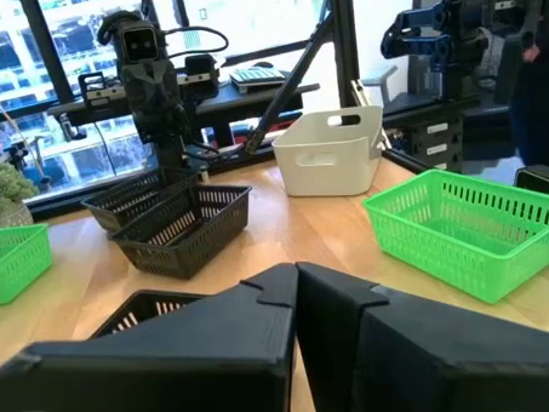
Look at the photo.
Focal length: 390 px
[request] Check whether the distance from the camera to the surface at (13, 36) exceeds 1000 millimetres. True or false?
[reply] True.
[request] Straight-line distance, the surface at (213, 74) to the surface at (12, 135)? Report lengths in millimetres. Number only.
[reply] 2385
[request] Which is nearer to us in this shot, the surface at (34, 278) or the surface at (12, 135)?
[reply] surface at (34, 278)
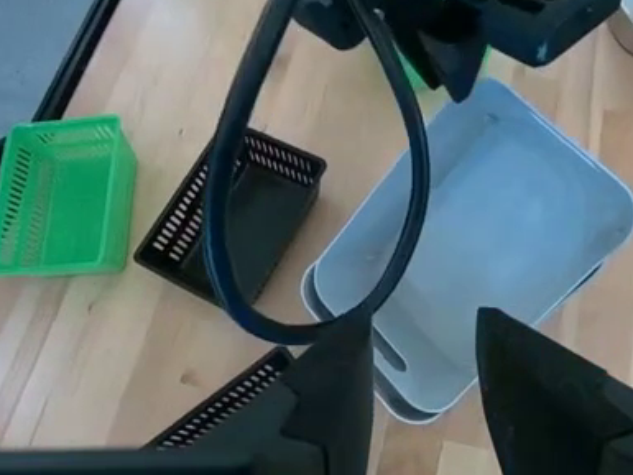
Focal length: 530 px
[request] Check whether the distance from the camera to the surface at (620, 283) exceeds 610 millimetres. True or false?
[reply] False.
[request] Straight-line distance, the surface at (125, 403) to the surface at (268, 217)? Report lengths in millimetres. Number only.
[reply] 208
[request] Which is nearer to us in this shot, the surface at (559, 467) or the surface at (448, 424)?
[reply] surface at (559, 467)
